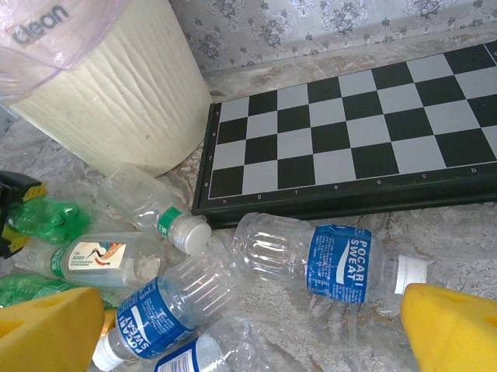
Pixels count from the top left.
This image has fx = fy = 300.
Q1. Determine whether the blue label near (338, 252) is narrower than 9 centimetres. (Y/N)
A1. Y.

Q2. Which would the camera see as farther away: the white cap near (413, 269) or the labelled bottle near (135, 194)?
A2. labelled bottle

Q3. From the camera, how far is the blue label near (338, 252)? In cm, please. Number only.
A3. 24.1

